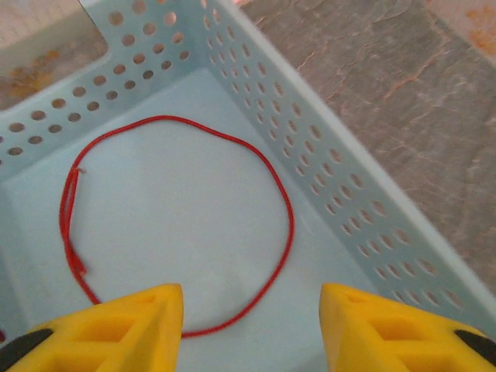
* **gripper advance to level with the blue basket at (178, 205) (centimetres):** 11
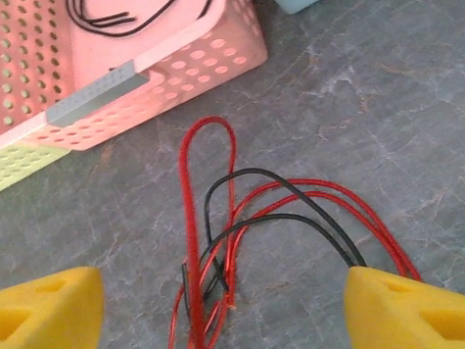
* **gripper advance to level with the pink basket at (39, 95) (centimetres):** 25
